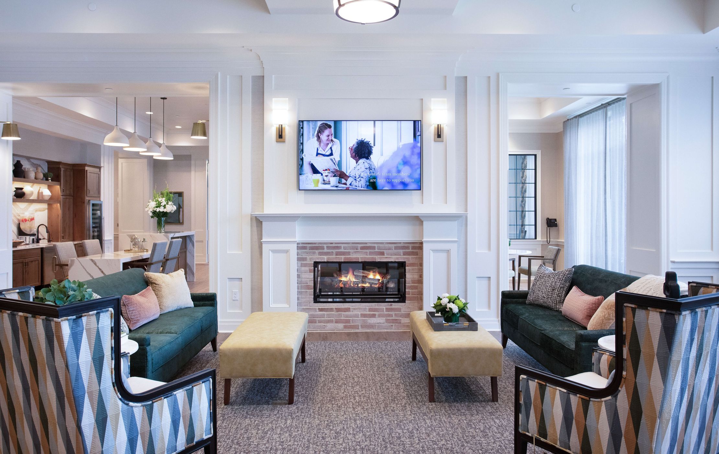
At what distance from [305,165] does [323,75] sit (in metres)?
0.94

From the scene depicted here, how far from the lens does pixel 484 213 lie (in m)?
4.31

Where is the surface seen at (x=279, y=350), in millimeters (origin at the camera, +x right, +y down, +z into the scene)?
(-488, 759, 2521)

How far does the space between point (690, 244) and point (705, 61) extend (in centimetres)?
188

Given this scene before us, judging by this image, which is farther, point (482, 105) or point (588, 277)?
point (482, 105)

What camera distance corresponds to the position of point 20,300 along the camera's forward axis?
4.35 feet

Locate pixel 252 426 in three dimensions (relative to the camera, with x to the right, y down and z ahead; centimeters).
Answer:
(-61, 114, 235)

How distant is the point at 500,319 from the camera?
4004mm

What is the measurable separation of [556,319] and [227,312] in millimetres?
3126

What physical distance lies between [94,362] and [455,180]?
3610 mm

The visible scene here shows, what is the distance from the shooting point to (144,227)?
31.2 feet

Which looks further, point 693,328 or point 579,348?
point 579,348

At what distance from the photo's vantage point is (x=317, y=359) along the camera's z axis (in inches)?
135

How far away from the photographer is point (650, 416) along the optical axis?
1.32 m

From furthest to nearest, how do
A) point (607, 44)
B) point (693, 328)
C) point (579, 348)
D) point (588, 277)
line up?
1. point (607, 44)
2. point (588, 277)
3. point (579, 348)
4. point (693, 328)

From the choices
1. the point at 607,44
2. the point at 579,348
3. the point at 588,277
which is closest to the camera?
the point at 579,348

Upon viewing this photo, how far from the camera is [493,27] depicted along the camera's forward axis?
3740 mm

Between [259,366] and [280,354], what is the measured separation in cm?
15

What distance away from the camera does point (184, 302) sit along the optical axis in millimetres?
3512

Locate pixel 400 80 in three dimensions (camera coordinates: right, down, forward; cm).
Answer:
(42, -150, 423)

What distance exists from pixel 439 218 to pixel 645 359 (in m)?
2.94

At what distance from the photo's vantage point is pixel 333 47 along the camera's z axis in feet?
13.4
